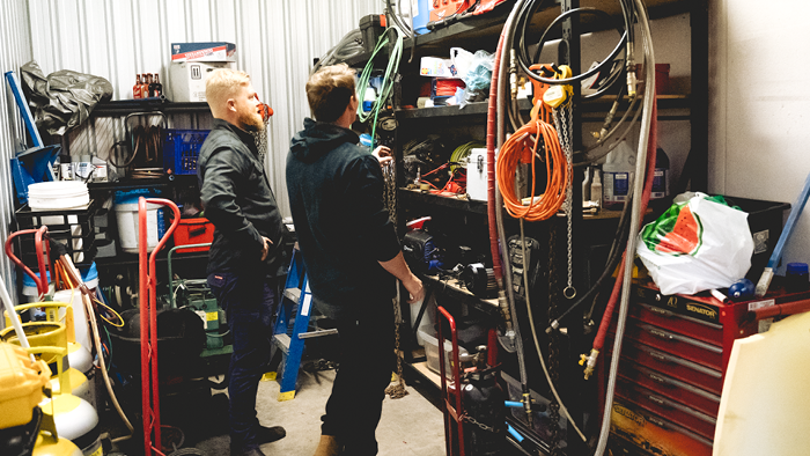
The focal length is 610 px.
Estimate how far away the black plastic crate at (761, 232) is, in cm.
243.2
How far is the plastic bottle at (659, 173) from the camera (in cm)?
285.0
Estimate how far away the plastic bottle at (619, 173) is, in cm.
284.4
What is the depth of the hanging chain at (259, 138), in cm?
491.0
